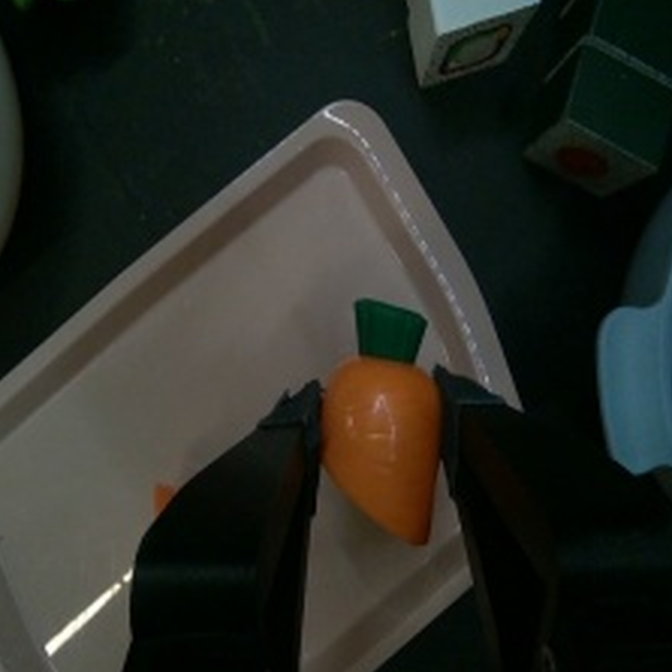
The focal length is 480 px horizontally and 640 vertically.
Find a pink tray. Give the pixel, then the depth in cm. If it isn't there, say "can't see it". (149, 471), 18.8 cm
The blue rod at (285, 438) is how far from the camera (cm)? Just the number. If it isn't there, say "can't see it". can't see it
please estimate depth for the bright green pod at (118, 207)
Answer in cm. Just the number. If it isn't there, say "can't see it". can't see it
